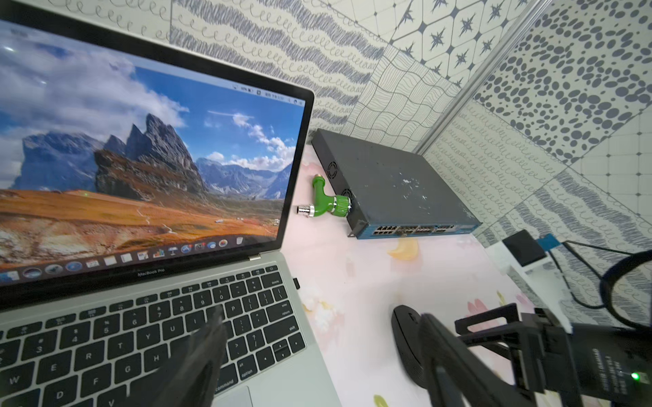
Operator: Taking image rows numbered from the bottom, is the row of the black mouse minus the row of the silver laptop negative or positive?
Robot: Negative.
Operator: Once the picture is rotated 180 degrees, which would have the smaller top-origin y pixel value, the black mouse or the silver laptop?
Robot: The black mouse.
Operator: Which way do you tap the black mouse, left or right in this view, to close the gap between it and the silver laptop?
Robot: Left.
Operator: Sharing only one half of the picture, left or right, which half would mostly show the silver laptop?
Robot: Left.
Operator: Applying a synthetic depth-of-field filter focused right near the lens, which would lose less detail, the silver laptop or the black mouse?
Robot: The silver laptop.
Operator: If grasping right here misses the black mouse, should the retry be further to the left or right in the camera view?
Robot: Right.
